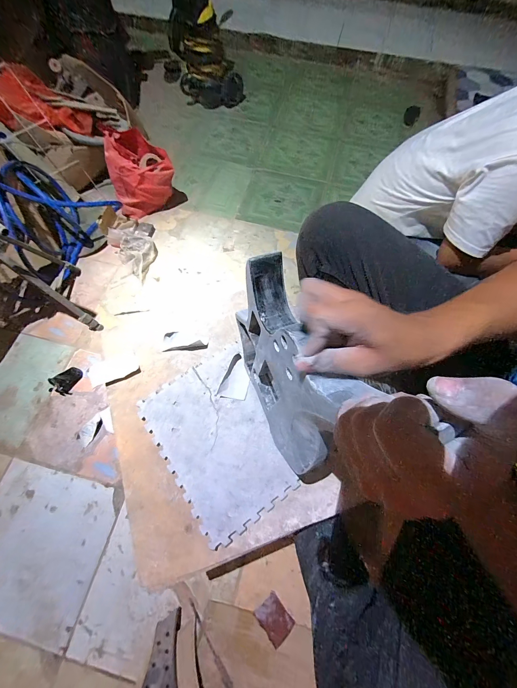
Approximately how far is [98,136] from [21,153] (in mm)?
301

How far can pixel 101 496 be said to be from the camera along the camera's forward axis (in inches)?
32.67

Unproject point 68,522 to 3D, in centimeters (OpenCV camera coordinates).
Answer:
(-58.1, 54.9, 80.8)

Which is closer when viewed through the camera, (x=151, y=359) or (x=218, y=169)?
(x=151, y=359)

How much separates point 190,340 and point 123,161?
758 millimetres

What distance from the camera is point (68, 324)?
3.402 ft

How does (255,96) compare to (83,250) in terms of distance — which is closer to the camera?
(83,250)

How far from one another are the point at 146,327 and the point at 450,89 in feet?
6.921

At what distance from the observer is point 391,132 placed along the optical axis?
1.602m

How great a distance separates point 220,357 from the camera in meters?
0.568

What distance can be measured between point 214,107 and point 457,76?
4.605ft

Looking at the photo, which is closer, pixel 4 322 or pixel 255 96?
pixel 4 322

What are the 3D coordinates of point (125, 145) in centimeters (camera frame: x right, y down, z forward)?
(-53.7, -80.0, 106.3)

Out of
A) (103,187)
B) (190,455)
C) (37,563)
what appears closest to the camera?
(190,455)

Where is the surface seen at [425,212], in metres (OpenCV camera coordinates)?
(0.467, -0.369, 0.738)

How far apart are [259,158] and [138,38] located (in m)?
1.094

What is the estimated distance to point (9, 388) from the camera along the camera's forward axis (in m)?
0.966

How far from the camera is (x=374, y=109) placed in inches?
61.25

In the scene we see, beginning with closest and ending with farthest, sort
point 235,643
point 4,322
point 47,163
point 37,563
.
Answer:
point 235,643
point 37,563
point 4,322
point 47,163

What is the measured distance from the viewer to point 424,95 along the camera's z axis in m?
1.517

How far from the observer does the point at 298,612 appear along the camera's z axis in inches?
28.58

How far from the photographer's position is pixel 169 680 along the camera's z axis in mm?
628

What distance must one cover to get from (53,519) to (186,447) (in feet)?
2.189
